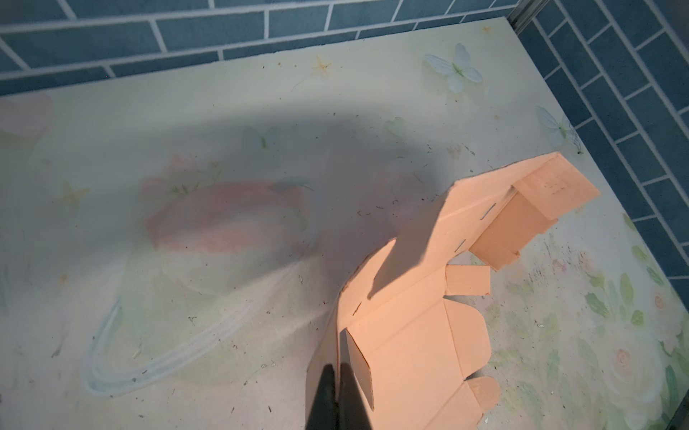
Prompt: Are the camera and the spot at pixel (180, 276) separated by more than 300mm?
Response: no

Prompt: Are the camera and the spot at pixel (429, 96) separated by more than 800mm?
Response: no

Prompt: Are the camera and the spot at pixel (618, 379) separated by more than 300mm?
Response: yes

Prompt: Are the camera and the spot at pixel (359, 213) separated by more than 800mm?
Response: no

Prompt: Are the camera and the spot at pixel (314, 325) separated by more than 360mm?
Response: no

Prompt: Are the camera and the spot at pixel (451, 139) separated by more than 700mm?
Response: no

